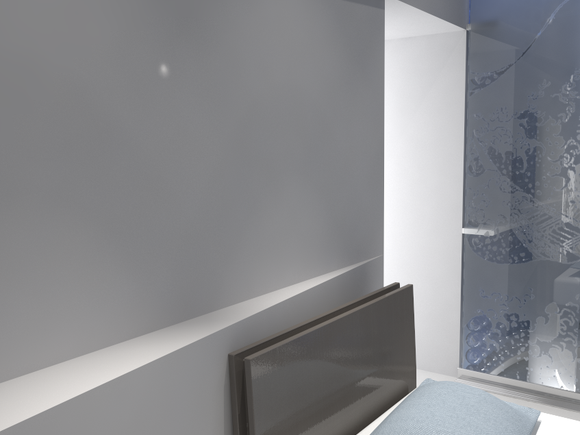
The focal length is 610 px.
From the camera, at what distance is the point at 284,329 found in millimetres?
1960

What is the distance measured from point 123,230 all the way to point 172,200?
180 mm

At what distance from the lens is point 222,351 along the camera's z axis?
1.67 meters

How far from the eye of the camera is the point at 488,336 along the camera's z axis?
3431mm

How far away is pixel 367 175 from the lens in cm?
255

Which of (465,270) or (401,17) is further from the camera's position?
(465,270)

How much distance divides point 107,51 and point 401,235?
2.55 m

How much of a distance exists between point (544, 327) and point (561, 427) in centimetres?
127

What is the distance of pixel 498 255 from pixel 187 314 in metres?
2.16

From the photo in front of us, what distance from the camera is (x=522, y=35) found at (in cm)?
315

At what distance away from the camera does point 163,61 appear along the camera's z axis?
162 cm

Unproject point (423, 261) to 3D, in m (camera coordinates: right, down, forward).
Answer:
(0.80, 0.26, 3.64)

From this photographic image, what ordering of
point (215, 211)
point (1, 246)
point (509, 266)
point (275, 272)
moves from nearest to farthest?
point (1, 246)
point (215, 211)
point (275, 272)
point (509, 266)

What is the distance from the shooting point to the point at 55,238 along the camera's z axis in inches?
54.9

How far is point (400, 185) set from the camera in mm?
3681

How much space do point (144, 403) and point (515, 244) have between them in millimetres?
2461

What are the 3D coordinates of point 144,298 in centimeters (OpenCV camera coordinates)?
(-39, 21, 162)

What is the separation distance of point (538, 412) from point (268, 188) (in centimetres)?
121

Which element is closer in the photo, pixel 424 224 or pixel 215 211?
pixel 215 211

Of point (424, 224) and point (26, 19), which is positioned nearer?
point (26, 19)

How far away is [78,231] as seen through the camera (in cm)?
144

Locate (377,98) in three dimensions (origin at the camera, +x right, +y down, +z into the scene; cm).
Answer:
(37, -50, 258)

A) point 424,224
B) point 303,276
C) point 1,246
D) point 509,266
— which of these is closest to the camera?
point 1,246
